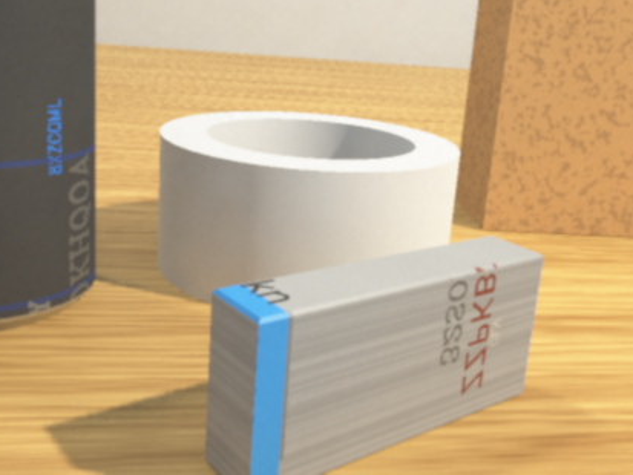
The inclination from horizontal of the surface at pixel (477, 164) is 90°.
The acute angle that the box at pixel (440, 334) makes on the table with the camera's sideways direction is 37°.
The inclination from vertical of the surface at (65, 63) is 0°.
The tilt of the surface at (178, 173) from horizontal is 90°.
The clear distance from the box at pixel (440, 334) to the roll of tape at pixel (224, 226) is 4.1 cm.
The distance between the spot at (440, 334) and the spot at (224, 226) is 8.9 cm.
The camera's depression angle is 18°.
